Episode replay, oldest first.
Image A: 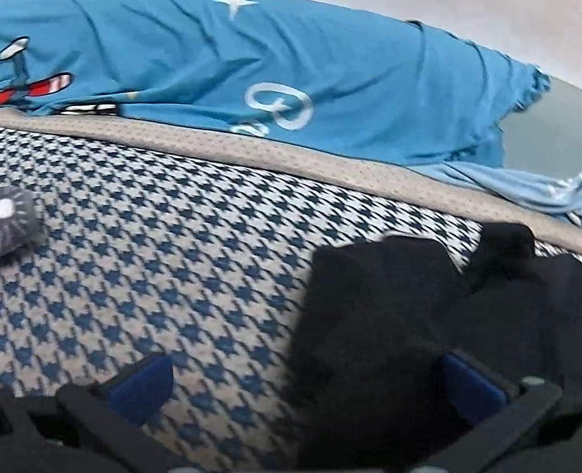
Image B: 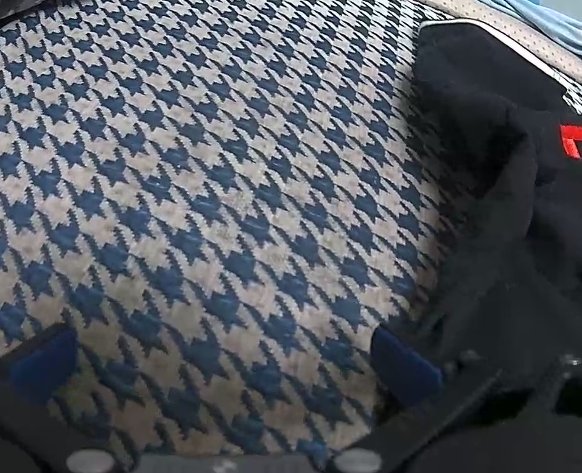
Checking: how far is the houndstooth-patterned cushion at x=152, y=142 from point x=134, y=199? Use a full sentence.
The segment joining the houndstooth-patterned cushion at x=152, y=142 and point x=134, y=199 has a length of 4.0 cm.
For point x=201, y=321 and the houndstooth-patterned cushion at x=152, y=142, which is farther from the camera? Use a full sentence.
Ranking point x=201, y=321 and the houndstooth-patterned cushion at x=152, y=142 by depth, the farther comes out as the houndstooth-patterned cushion at x=152, y=142.
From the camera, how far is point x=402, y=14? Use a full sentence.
From where the picture was taken, point x=402, y=14 is about 38.2 cm away.
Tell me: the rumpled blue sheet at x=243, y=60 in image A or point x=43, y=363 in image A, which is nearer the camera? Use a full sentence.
For the rumpled blue sheet at x=243, y=60 in image A versus point x=43, y=363 in image A, closer to the camera is point x=43, y=363 in image A.
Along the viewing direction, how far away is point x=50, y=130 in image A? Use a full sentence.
Judging by eye, point x=50, y=130 in image A is 44.3 cm from the camera.
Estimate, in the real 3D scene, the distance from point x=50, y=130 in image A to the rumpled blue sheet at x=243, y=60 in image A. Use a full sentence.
The Euclidean distance from point x=50, y=130 in image A to the rumpled blue sheet at x=243, y=60 in image A measures 25.5 cm.
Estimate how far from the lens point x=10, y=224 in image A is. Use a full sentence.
Point x=10, y=224 in image A lies at roughly 24.9 cm from the camera.
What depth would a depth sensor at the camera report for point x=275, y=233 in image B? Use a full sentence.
Judging by eye, point x=275, y=233 in image B is 20.8 cm from the camera.
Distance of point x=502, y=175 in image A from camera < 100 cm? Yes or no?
Yes
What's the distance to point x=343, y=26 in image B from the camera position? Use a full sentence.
Judging by eye, point x=343, y=26 in image B is 34.0 cm from the camera.
